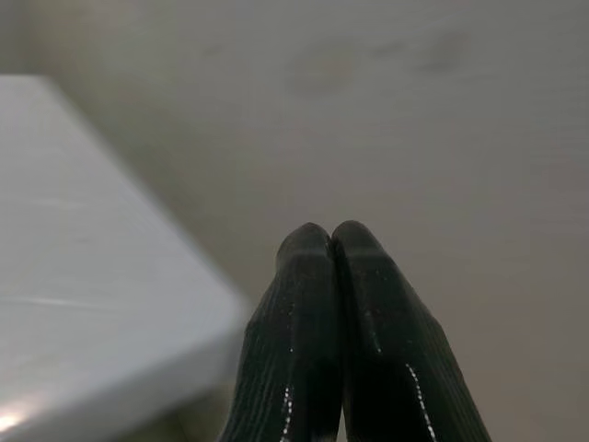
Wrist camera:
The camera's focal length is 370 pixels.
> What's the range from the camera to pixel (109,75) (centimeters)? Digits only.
88.5
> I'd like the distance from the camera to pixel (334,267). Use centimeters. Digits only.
7.6
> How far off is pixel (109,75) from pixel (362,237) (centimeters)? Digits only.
98.3
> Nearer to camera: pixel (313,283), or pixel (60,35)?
pixel (313,283)
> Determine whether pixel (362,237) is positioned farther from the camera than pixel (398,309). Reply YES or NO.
YES
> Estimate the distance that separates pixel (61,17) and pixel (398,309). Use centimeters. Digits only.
114.1
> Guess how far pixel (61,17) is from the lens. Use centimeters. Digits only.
90.4
